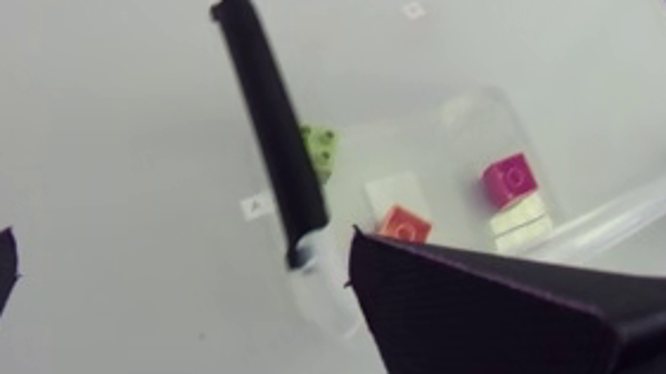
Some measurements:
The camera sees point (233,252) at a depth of 14 inches.
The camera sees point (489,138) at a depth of 17 inches.
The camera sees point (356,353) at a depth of 14 inches.
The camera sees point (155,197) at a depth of 14 inches.
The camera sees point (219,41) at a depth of 16 inches.
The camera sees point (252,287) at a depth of 14 inches.
